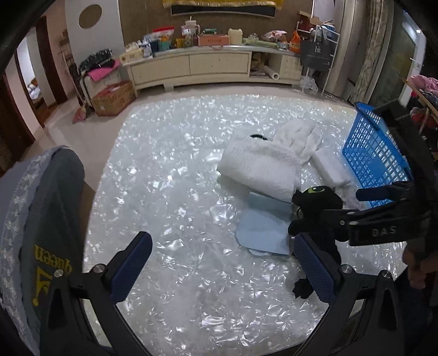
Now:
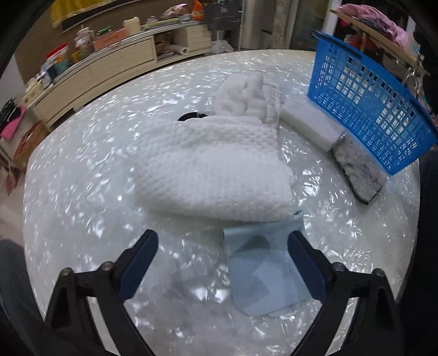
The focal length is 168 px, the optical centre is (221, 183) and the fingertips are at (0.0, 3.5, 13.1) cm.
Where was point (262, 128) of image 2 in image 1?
[294, 156]
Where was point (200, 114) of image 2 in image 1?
[264, 137]
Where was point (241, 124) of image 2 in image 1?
[283, 151]
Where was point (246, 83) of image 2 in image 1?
[300, 129]
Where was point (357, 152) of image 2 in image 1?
[355, 198]
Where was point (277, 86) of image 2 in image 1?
[321, 137]
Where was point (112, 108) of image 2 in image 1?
[210, 109]
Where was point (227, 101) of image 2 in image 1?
[282, 136]
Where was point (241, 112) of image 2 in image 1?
[287, 145]
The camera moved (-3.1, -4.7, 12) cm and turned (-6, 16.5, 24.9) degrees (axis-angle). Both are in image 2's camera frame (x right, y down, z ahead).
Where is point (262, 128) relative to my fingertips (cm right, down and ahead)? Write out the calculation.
In image 1: (294, 156)
Lens distortion: too large to triangulate
Estimated depth ≈ 14.2 cm
Right of the camera ≈ 3.6 cm
Down from the camera ≈ -4.9 cm
Offset = (right, down, depth) - fingertips = (3.6, -4.9, 14.2) - (0.0, 3.5, 13.1) = (3.6, -8.4, 1.1) cm
If I closed now, would that point be between the fingertips? no
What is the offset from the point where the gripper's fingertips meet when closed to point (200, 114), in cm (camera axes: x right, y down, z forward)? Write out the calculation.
In image 1: (264, 137)
Lens distortion: too large to triangulate
Estimated depth ≈ 19.1 cm
Right of the camera ≈ -2.6 cm
Down from the camera ≈ -8.4 cm
Offset = (right, down, depth) - fingertips = (-2.6, -8.4, 19.1) - (0.0, 3.5, 13.1) = (-2.6, -11.9, 6.0) cm
If I closed now, would that point be between the fingertips? no
